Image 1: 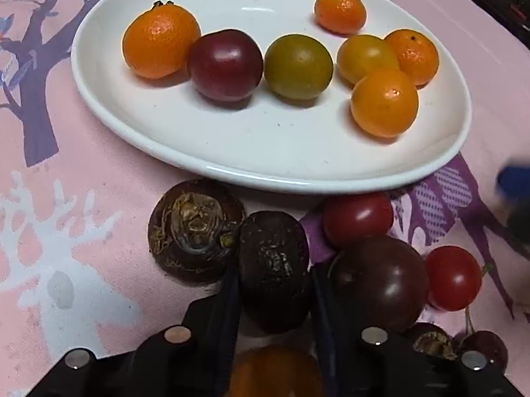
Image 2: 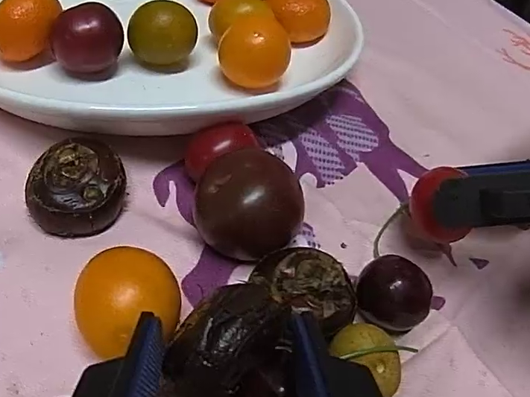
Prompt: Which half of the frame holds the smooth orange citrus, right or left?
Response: left

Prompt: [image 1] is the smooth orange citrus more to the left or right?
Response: left

